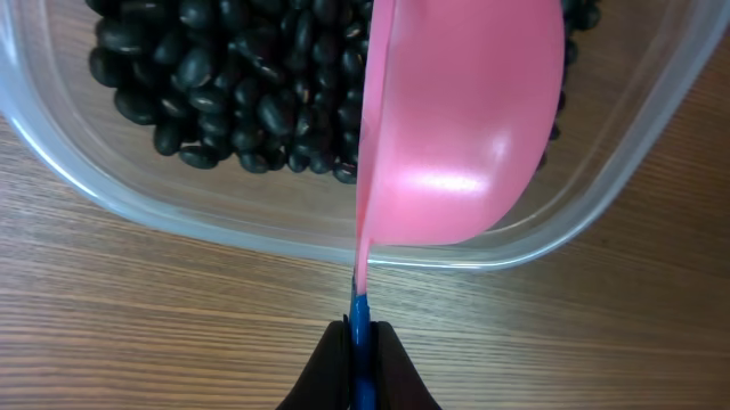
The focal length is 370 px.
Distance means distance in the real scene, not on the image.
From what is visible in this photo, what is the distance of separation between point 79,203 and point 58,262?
3.6cm

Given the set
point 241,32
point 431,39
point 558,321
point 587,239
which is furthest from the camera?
point 558,321

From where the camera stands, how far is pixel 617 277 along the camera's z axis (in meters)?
0.25

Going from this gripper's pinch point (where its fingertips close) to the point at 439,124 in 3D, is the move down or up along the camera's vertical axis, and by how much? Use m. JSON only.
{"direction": "up", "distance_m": 0.051}

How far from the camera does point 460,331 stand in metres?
0.25

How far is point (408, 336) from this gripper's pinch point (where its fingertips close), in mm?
159

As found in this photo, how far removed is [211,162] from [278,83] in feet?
0.10

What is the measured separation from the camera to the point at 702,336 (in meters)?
0.30

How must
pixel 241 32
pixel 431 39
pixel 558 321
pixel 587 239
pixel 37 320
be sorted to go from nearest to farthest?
1. pixel 431 39
2. pixel 241 32
3. pixel 37 320
4. pixel 587 239
5. pixel 558 321

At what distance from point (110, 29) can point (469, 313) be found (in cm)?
23.1

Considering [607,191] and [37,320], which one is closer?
[607,191]

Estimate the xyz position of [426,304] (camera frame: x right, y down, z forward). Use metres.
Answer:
(0.040, 0.062, 0.230)

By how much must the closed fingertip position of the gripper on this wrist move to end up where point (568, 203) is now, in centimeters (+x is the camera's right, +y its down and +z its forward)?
(6.6, -3.5, 2.2)

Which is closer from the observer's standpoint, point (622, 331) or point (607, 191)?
point (607, 191)

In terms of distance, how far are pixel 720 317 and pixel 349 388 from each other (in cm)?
36.5

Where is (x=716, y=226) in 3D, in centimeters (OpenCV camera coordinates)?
(23.2, 1.4, 23.9)

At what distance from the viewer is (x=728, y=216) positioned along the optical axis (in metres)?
0.24

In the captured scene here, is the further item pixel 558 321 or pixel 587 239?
pixel 558 321

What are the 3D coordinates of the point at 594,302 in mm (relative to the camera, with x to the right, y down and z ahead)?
(164, 69, 257)

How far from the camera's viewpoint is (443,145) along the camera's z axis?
0.08m

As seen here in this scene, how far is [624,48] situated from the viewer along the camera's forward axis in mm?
169

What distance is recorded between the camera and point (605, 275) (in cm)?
24.5

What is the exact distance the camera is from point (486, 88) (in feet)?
0.24

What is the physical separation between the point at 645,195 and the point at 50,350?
346 mm

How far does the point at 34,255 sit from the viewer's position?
0.17 meters

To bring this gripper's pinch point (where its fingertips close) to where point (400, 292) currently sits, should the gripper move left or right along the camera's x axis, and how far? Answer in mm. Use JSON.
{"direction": "right", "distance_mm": 24}

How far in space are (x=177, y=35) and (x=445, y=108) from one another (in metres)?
0.07
